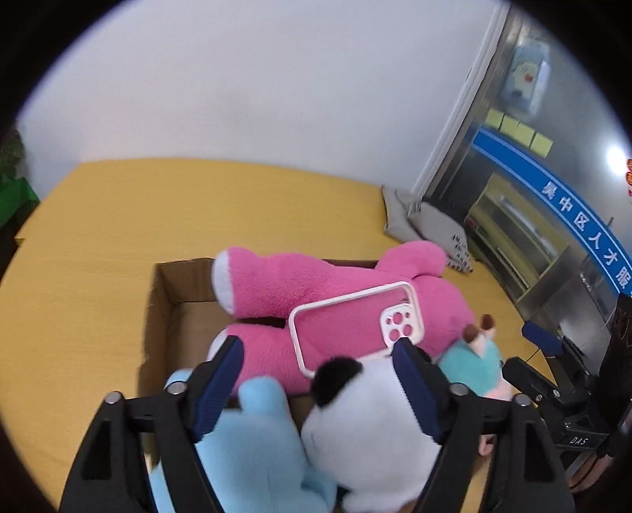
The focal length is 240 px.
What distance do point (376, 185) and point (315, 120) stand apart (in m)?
0.363

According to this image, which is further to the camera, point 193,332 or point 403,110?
point 403,110

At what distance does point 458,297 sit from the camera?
30.0 cm

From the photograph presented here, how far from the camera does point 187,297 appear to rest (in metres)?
0.275

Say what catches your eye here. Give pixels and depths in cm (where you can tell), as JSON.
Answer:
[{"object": "teal plush", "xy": [474, 367], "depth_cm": 23.4}, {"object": "brown cardboard box", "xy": [166, 299], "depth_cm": 25.4}, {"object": "big pink plush", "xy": [276, 284], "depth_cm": 23.3}, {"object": "glass door", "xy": [553, 197]}, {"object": "light blue plush", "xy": [252, 438]}, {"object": "black ear", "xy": [336, 379]}]

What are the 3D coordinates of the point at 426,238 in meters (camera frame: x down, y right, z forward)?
(-0.093, 0.307, 0.608)

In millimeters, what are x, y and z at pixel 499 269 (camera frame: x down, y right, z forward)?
(-11, 677, 698)

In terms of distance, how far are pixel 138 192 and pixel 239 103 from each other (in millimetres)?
360

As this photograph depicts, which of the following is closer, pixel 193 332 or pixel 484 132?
pixel 193 332

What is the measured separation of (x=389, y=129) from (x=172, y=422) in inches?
35.17

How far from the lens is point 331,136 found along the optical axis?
0.680 m

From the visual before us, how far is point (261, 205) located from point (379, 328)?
38.5 cm

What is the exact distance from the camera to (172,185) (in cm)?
47.0

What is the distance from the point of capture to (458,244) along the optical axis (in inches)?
25.33

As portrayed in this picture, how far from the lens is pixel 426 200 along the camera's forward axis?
78.3 centimetres

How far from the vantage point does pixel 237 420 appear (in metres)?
0.147

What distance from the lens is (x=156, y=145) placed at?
1.703 feet
